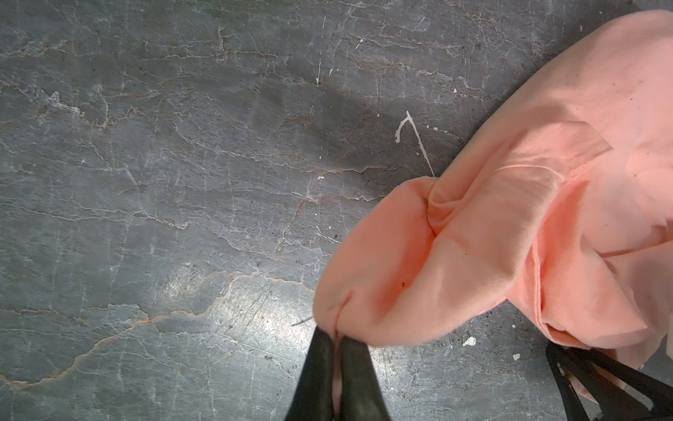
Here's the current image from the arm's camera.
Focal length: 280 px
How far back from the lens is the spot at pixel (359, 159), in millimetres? 218 millimetres.
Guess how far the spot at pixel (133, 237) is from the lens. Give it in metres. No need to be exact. 0.20 metres.
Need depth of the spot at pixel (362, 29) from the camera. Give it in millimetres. 205 millimetres.
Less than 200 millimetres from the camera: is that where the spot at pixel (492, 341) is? No.
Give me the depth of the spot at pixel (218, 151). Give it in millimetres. 198 millimetres.
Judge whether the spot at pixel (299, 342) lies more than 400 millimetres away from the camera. No.
